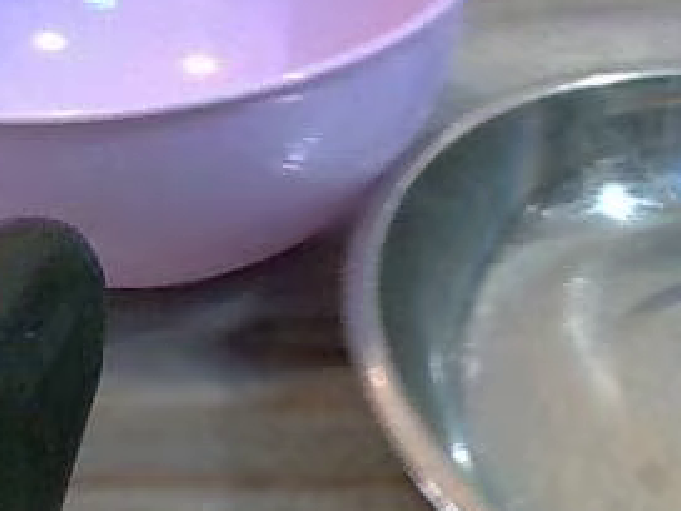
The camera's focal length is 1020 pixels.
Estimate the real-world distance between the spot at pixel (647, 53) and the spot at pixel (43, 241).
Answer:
25.2 cm.
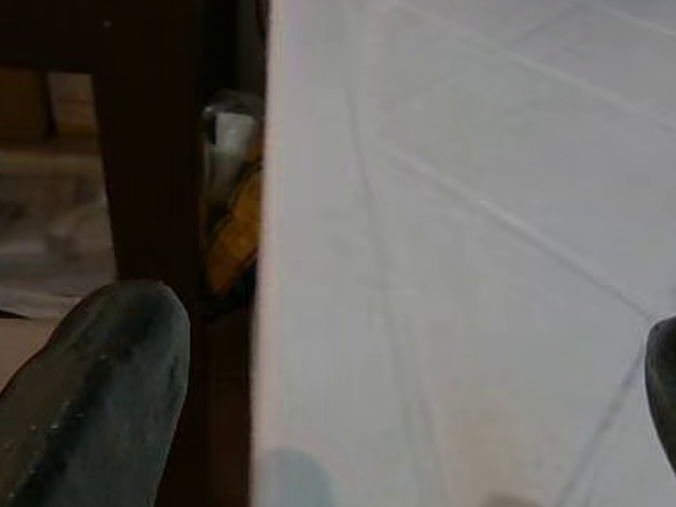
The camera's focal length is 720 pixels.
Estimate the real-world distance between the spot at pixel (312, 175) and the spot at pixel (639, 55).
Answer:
20.0 cm.
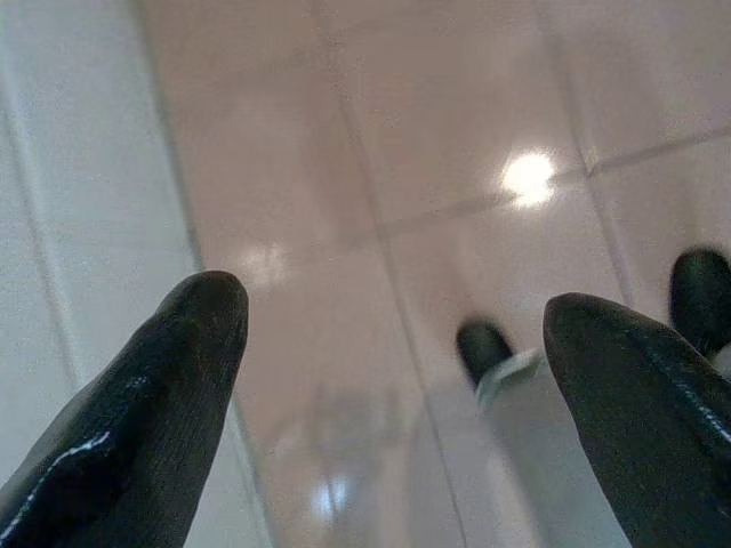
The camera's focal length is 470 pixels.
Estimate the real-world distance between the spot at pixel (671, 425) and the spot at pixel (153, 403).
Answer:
7.1 cm.
